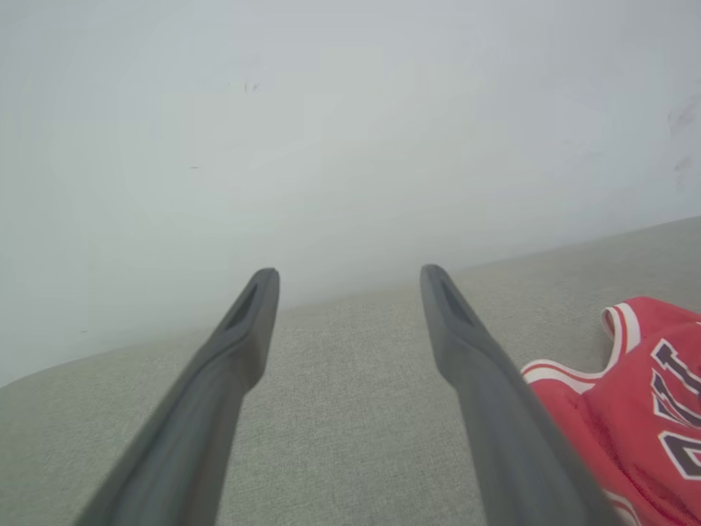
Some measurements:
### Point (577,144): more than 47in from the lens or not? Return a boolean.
false

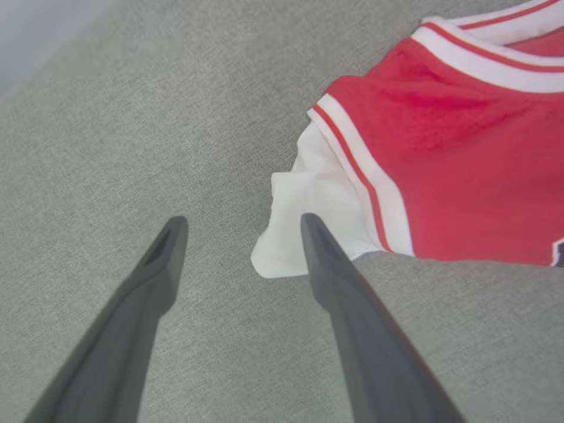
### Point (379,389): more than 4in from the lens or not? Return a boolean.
false

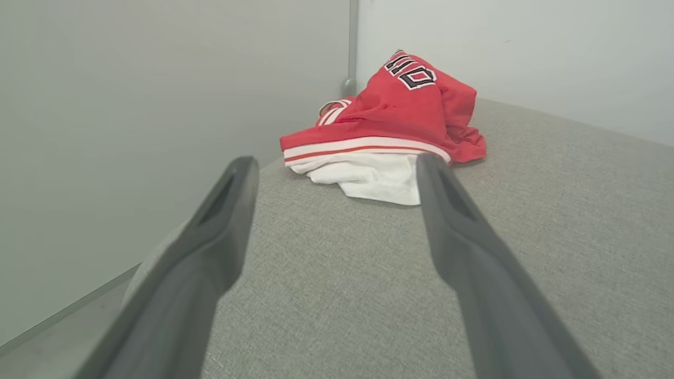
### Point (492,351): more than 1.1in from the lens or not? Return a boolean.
true

